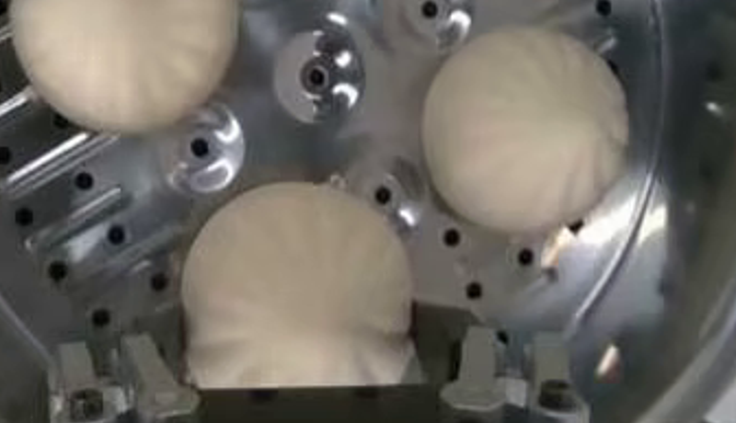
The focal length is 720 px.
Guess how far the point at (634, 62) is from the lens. 28 centimeters.
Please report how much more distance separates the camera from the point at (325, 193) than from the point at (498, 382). 7 centimeters.
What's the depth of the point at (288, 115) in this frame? 27 centimeters.
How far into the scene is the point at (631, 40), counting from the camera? 28 centimeters.
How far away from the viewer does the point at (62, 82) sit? 21 centimeters.
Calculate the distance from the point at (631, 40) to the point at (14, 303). 25 centimeters.
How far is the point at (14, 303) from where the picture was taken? 24 centimeters.
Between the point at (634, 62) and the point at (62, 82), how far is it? 21 centimeters.
